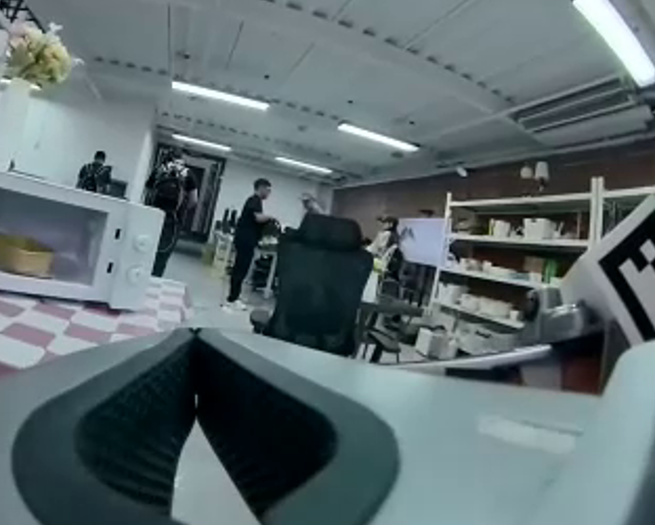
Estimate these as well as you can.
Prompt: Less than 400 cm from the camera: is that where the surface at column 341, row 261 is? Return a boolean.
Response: true

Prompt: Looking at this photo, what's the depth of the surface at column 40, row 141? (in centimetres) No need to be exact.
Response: approx. 296 cm

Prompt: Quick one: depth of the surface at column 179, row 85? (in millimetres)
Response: approx. 2906 mm

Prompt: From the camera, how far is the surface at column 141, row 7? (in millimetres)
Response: approx. 1954 mm

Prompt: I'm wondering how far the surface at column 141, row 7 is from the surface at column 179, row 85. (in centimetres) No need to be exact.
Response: approx. 102 cm

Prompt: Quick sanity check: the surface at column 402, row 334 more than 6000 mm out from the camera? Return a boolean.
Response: false

